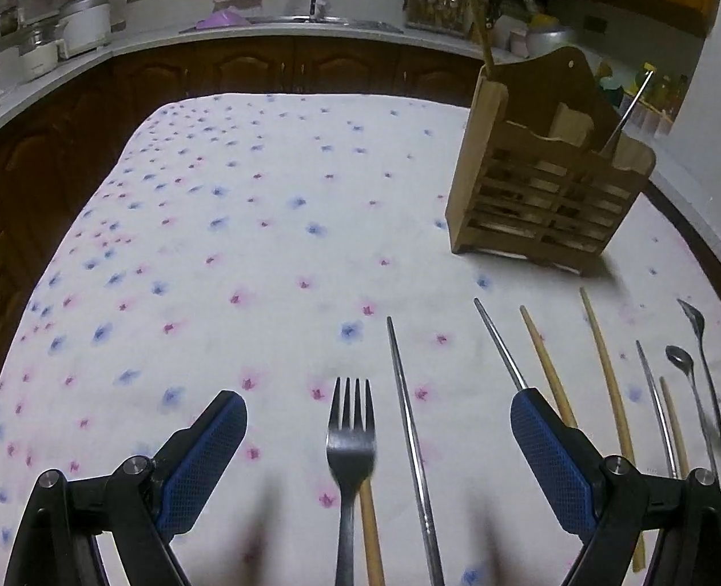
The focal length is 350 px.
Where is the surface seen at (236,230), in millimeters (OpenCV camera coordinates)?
(-98, -49, 264)

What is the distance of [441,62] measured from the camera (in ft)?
3.355

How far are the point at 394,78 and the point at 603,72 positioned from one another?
32.71 inches

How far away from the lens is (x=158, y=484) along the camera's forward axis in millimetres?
63

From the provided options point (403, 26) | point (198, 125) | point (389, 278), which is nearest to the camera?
point (389, 278)

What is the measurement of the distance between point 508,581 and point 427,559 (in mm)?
47

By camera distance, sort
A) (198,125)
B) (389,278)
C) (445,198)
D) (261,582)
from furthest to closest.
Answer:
(198,125) > (445,198) > (389,278) > (261,582)

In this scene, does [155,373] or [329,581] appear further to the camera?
[155,373]

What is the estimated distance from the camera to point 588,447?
71 mm

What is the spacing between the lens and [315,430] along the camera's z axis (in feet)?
0.559

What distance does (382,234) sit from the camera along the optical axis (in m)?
0.281

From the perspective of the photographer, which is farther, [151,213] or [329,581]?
[151,213]

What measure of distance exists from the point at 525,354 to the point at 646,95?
1277 millimetres

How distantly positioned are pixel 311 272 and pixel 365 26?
1.426 meters

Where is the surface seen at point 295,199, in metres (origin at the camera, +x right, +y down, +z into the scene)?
(-0.057, -0.081, 0.299)

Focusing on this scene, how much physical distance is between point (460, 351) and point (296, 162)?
0.822 feet

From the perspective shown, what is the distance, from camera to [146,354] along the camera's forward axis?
18.3 centimetres

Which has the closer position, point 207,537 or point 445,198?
point 207,537

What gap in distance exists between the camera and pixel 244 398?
177 mm

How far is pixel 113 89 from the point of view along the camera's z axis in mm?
914

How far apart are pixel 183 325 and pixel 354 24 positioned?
4.936ft

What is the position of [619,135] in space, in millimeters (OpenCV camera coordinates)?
(225, -140, 224)

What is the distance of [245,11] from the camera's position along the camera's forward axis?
3.881 feet
